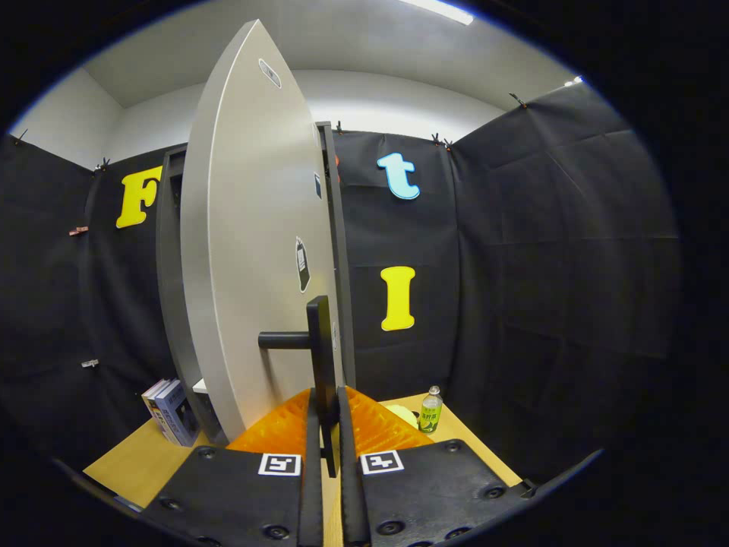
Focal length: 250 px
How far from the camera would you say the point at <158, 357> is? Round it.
The camera is 0.69 m from the point at <158, 357>.

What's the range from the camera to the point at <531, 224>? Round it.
The camera is 0.74 m from the point at <531, 224>.

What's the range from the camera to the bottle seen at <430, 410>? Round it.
Its depth is about 0.60 m.

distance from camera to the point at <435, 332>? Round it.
1.09 m.

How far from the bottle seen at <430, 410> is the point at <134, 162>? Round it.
Straight line: 1.59 m.

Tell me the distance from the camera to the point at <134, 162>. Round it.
About 0.64 m.

